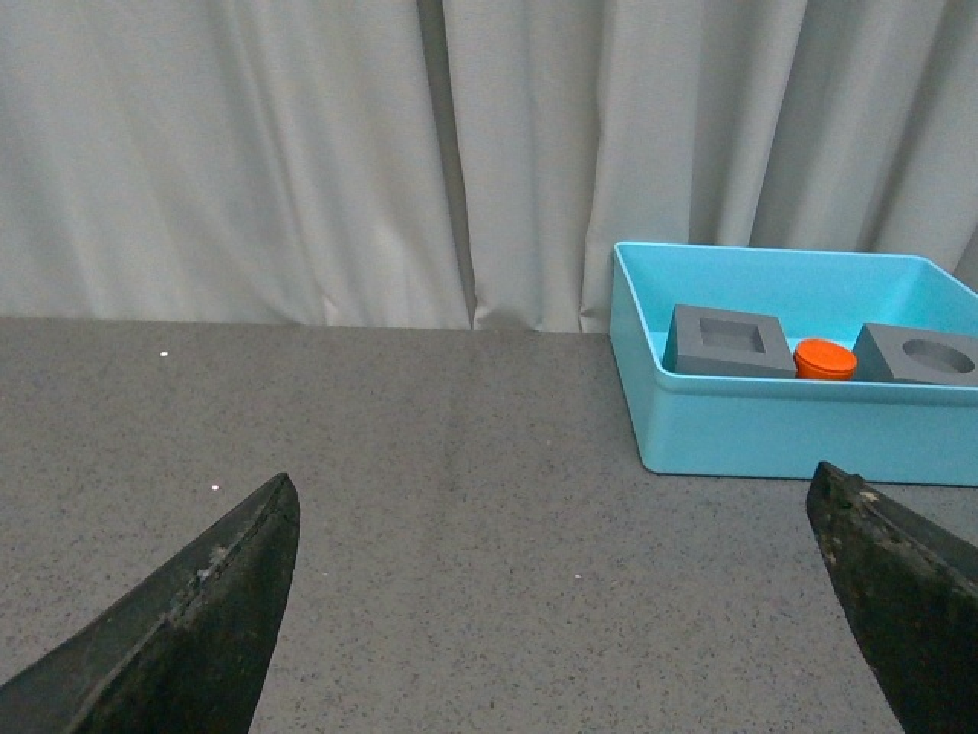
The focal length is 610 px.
Operator: how far left-right is the box at 700,424 relative to the hand
I need it in cm. Tell me briefly.
Robot: For the box at 700,424: 14.8cm to the right.
Operator: What is the depth value of the box at 700,424, in cm? Tell me briefly.
Robot: Somewhere near 45.2cm.
